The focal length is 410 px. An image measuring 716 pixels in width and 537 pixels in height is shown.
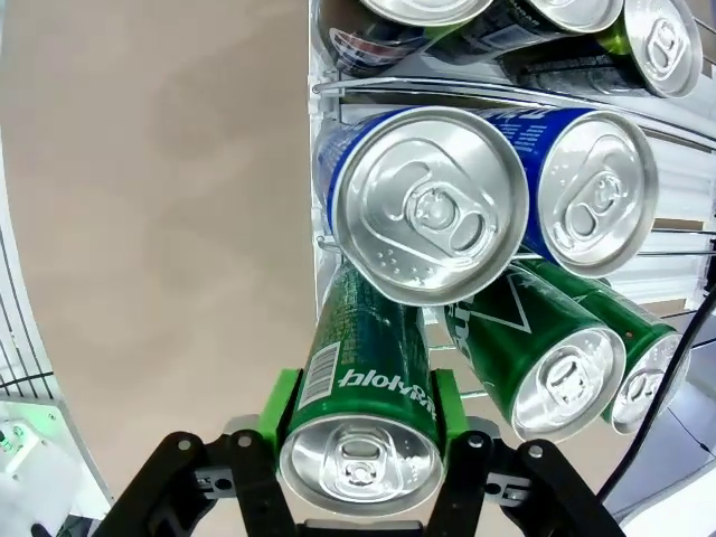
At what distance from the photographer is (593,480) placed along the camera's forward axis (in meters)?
0.39

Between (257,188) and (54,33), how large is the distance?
184 mm

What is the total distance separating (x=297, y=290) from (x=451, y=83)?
0.16 meters

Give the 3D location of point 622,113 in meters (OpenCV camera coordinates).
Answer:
(0.193, -0.120, 0.228)

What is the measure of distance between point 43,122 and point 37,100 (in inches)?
0.67

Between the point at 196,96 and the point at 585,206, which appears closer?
the point at 585,206

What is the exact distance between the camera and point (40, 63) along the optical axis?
0.17 m

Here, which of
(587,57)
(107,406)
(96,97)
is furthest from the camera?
(107,406)

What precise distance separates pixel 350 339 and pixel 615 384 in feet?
0.34

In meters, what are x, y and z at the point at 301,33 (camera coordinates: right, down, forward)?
(-0.031, -0.140, 0.197)

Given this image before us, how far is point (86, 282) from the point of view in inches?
9.15

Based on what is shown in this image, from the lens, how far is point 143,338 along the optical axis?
9.94 inches

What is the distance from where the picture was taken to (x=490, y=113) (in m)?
0.15

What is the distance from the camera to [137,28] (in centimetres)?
18.0

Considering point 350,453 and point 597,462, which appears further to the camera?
point 597,462

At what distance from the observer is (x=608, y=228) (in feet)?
0.35

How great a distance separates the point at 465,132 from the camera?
0.09 metres

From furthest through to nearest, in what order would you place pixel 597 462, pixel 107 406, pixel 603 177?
pixel 597 462 → pixel 107 406 → pixel 603 177

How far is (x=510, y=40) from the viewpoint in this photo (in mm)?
128

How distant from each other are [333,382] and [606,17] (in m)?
0.15

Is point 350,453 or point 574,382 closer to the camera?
point 350,453

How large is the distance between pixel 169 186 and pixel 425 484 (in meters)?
0.21

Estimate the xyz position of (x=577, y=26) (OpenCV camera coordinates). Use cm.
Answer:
(7.1, -8.2, 9.7)
